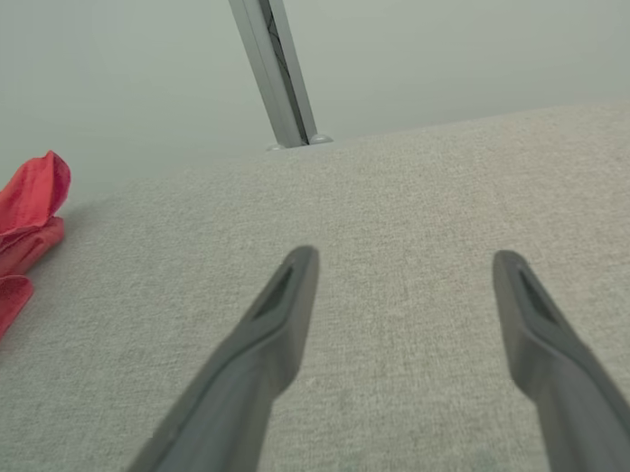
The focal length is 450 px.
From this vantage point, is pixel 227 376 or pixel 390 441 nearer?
pixel 227 376

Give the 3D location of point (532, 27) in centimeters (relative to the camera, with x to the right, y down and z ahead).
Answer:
(29.2, -28.7, 55.1)

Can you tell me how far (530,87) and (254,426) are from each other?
2.184ft

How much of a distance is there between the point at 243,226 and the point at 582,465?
0.252 metres

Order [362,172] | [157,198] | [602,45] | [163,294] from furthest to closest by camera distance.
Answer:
[602,45], [157,198], [362,172], [163,294]

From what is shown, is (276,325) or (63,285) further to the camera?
(63,285)

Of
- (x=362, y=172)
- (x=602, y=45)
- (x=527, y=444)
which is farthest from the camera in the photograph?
(x=602, y=45)

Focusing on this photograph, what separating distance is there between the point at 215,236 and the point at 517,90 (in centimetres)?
52.3

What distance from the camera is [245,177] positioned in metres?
0.364

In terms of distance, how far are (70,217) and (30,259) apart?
7.9 cm

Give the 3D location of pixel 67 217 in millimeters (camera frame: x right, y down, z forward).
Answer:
(-182, -14, 371)

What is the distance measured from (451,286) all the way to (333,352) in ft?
0.206

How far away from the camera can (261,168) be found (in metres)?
0.377

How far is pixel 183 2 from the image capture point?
60.1 cm

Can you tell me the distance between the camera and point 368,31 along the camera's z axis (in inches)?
23.41

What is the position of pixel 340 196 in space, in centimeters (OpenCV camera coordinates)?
(1.7, -2.7, 29.7)

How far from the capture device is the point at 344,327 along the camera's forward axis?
20.1cm

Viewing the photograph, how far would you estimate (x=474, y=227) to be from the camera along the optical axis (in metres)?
0.233

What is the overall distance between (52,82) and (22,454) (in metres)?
0.628

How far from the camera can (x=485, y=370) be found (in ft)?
0.538

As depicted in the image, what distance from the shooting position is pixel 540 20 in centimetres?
54.5

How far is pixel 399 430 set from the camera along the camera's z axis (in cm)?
15.7

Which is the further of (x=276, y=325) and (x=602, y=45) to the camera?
(x=602, y=45)
